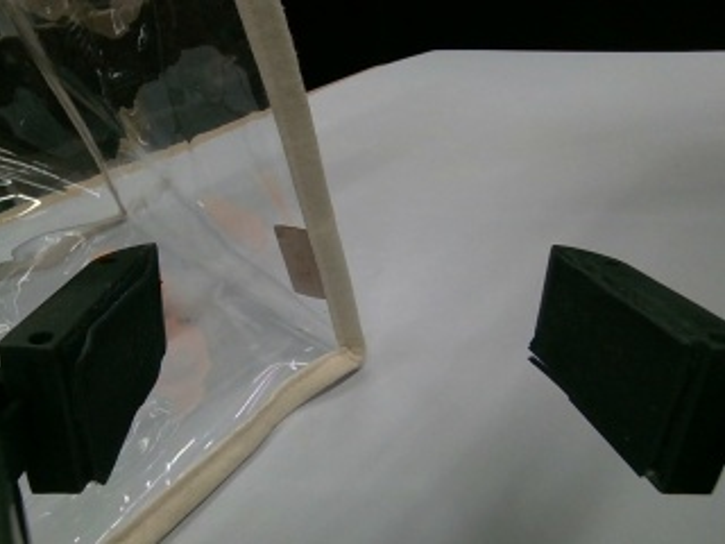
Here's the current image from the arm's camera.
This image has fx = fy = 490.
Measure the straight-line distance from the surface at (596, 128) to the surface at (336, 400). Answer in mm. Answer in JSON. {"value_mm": 320}
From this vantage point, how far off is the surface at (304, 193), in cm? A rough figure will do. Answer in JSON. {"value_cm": 16}
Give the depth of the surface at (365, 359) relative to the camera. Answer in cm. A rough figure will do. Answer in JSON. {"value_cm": 21}
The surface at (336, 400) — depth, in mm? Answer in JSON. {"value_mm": 190}
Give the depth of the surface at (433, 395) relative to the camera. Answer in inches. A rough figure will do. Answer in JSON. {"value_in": 7}
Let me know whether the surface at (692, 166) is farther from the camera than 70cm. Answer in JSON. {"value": false}
